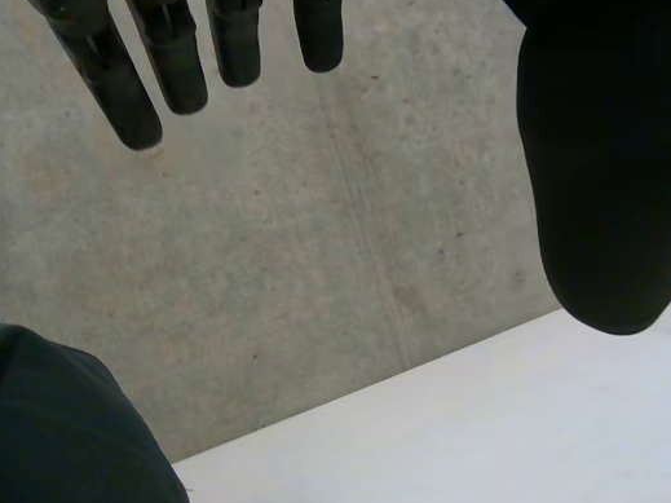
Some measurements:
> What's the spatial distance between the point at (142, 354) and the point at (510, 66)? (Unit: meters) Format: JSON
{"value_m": 0.69}
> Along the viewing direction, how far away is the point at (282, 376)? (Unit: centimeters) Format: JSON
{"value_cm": 72}
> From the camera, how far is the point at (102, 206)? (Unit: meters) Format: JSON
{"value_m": 0.66}
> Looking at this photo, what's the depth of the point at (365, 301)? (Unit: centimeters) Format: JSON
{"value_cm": 74}
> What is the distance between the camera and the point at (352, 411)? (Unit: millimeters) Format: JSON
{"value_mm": 677}
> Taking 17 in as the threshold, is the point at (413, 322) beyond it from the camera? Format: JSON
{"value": true}
